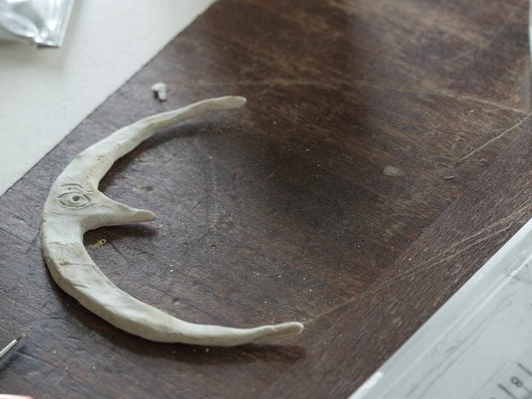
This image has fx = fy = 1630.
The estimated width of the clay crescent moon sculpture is 8.4 cm.
